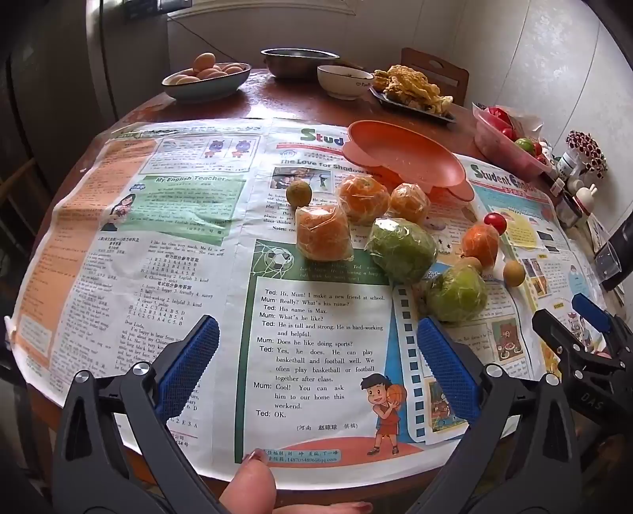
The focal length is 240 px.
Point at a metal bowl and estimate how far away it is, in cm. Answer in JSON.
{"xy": [287, 63], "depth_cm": 40.6}
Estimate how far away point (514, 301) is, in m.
0.18
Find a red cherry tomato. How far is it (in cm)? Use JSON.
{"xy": [493, 218], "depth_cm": 21.9}
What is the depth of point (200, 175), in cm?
22.4
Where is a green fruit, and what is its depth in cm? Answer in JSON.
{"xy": [403, 248], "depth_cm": 15.6}
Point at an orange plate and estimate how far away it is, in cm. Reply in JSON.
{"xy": [394, 152], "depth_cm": 29.1}
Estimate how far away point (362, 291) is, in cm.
17.1
